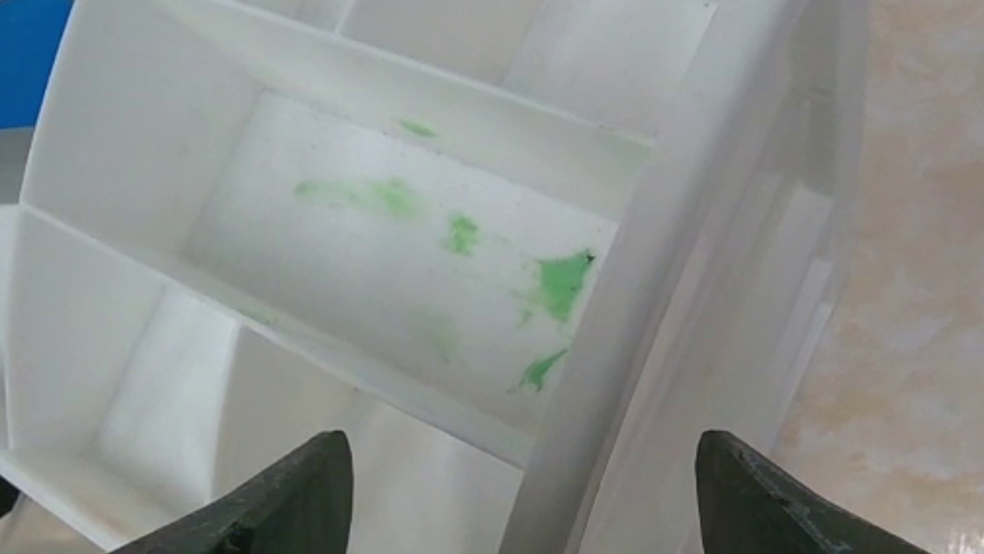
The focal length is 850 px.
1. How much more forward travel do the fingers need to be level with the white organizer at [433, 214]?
0.062 meters
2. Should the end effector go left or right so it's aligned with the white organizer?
Left
